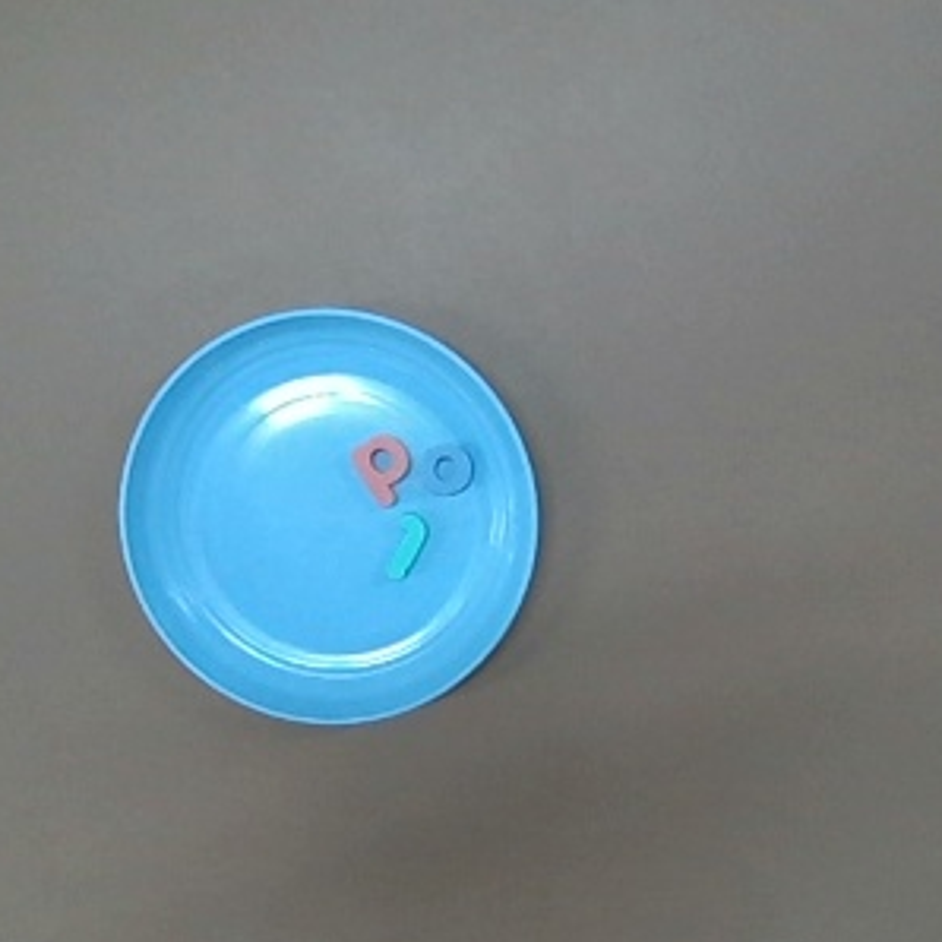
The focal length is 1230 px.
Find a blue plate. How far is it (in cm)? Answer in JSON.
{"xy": [254, 538], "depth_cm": 59.7}
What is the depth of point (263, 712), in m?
0.613
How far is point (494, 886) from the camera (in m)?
0.621
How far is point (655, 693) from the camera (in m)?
0.607
